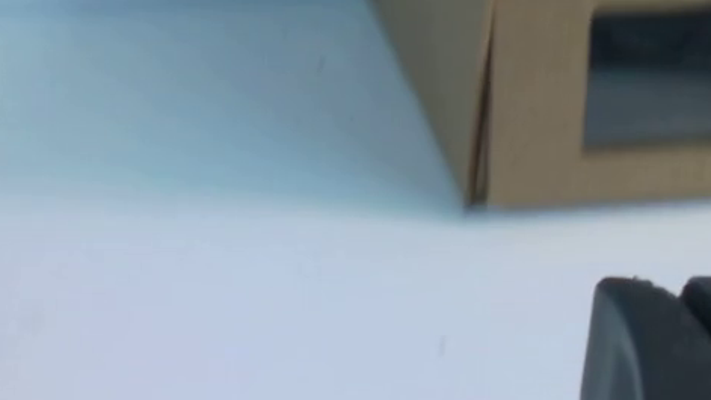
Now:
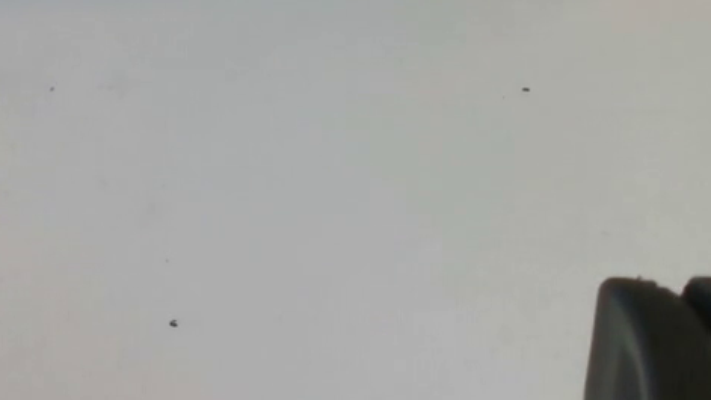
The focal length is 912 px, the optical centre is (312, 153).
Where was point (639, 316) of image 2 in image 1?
on the gripper
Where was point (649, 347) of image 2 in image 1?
on the gripper
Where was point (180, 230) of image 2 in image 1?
out of view
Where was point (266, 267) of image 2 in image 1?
out of view
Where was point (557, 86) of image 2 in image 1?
[469, 351]
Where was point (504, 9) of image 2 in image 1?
[422, 263]
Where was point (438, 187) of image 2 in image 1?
out of view
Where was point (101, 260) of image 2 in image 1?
out of view
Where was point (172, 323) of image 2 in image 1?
out of view
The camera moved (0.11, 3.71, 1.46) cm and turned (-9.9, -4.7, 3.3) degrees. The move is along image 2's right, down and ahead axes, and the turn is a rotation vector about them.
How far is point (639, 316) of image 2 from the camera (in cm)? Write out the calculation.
Match in image 1: it moves with the camera, so can't triangulate
Depth by eye ~ 10.4 cm
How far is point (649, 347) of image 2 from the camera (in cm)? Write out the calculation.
Match in image 1: it moves with the camera, so can't triangulate
Depth by eye ~ 9.7 cm
